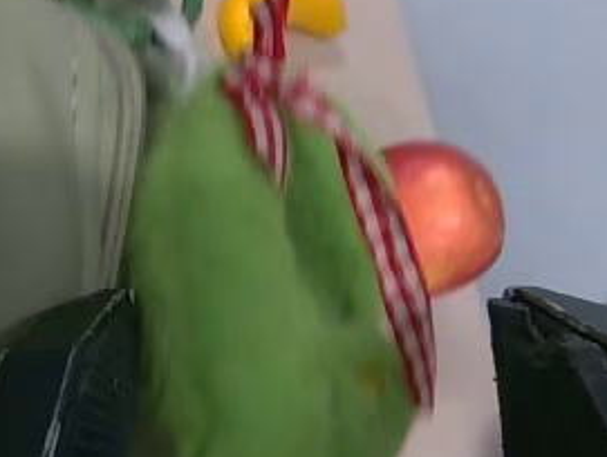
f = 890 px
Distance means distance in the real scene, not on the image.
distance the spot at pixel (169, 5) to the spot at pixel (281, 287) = 6.1 centimetres
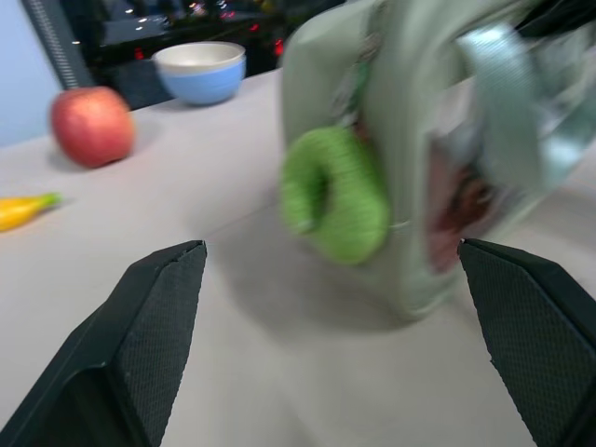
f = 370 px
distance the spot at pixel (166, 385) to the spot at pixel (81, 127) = 40.2 centimetres
